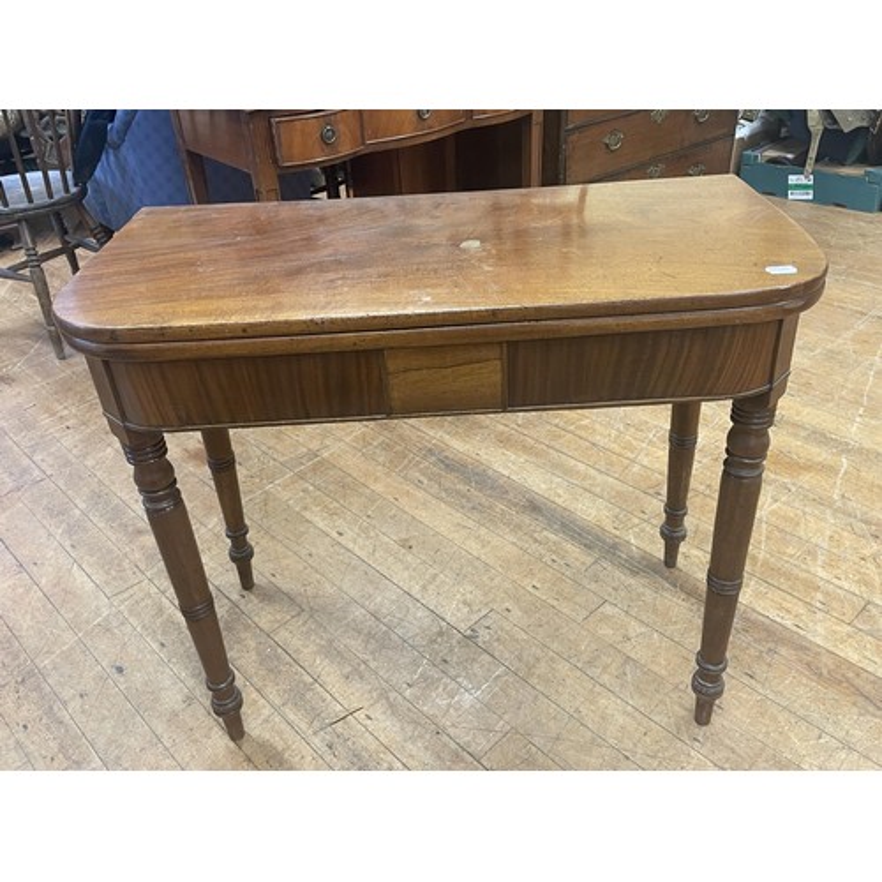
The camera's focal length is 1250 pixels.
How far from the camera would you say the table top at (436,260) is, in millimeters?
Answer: 1565 millimeters
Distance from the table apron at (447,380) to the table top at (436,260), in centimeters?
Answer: 16.8 centimeters
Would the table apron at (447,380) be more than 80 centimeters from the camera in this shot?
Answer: yes
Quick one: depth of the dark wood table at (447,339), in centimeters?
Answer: 144.8 centimeters
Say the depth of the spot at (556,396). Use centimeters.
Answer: 152.0 centimeters
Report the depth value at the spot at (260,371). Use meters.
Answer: 1.481 meters
